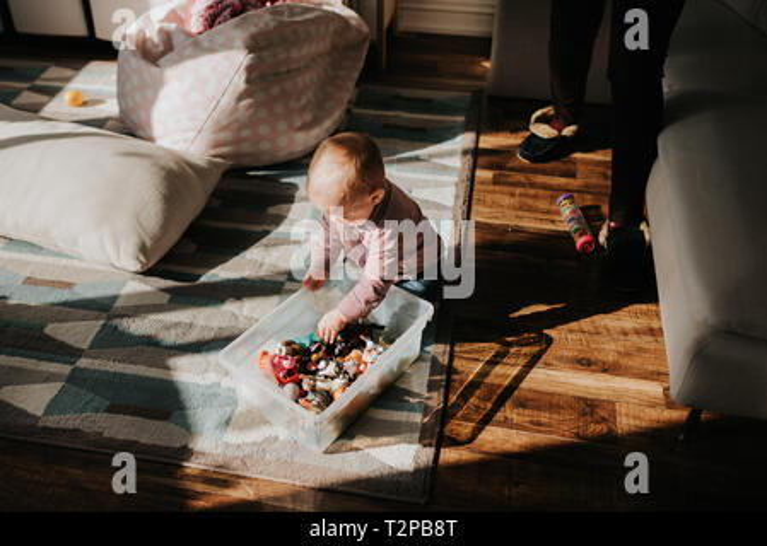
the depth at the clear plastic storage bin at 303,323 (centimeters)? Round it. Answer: 211
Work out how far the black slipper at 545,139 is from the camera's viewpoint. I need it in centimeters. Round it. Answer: 265
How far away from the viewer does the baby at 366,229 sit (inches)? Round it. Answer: 76
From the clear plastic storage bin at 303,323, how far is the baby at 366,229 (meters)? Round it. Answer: 0.29
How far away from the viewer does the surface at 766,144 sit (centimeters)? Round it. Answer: 204
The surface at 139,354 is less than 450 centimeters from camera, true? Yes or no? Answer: Yes.
